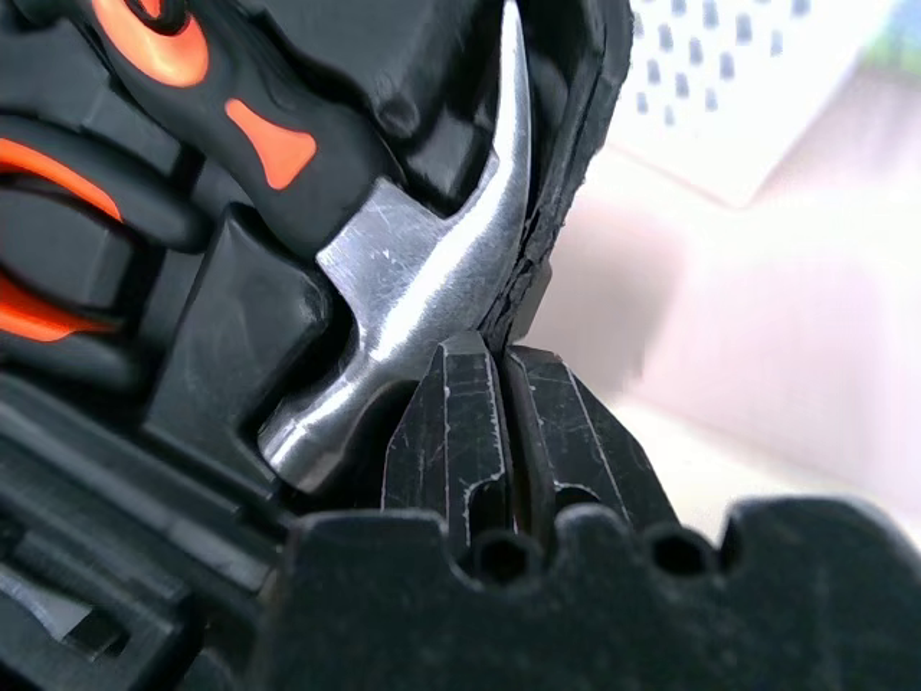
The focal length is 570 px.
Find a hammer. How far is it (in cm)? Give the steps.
Pixel: (419, 274)
Edge pixels: (359, 210), (489, 308)
Size in the image = sqrt((489 - 359)^2 + (308 - 210)^2) = 163 px
True size: about 3.5 cm
Distance = focal length * true size / size in the image = 570 * 3.5 / 163 = 12.2 cm
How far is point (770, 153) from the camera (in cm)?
23.4
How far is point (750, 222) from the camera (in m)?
0.240
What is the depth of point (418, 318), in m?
0.123
